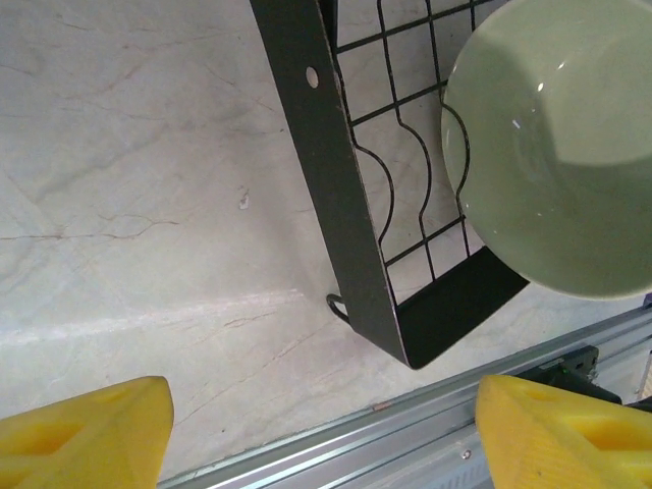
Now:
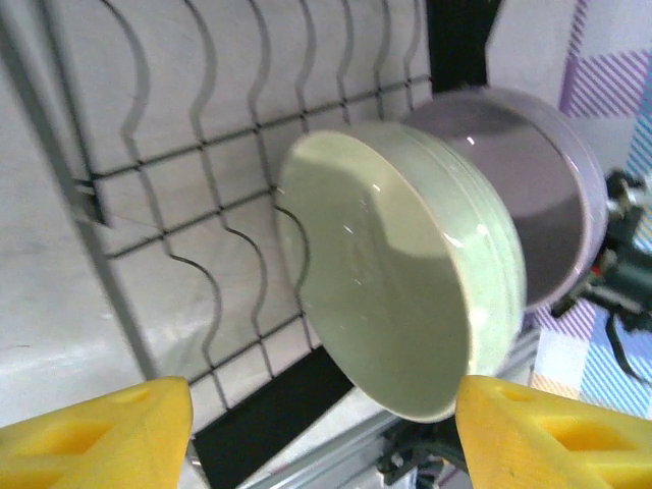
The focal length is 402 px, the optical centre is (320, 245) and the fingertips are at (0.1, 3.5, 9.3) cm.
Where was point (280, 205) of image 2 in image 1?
[447, 102]
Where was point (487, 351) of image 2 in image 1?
out of view
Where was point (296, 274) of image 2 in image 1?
[457, 177]
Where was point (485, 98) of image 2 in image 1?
out of view
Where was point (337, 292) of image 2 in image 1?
[503, 193]
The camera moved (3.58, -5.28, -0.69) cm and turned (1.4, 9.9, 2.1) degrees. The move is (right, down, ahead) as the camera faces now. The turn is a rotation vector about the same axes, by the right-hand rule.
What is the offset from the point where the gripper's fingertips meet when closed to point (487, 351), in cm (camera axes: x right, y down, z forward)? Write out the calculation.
In image 1: out of view, so can't triangulate
Depth ≈ 15.9 cm
Right of the camera = (x - centre x) · depth / focal length = (487 - 320) · 15.9 / 402 = 6.6 cm
Down from the camera = (y - centre y) · depth / focal length = (351 - 245) · 15.9 / 402 = 4.2 cm
Offset = (right, down, depth) - fingertips = (6.6, 4.2, 15.9) - (0.1, 3.5, 9.3) = (6.5, 0.7, 6.6) cm
Between the fingers? no
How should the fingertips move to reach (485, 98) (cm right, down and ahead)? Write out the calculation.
In image 1: out of view, so can't triangulate
Depth ≈ 23.3 cm
Right of the camera ≈ 9.7 cm
Down from the camera ≈ -8.6 cm
Offset = (right, down, depth) - fingertips = (9.7, -8.6, 23.3) - (0.1, 3.5, 9.3) = (9.6, -12.1, 14.0) cm
Between the fingers? no
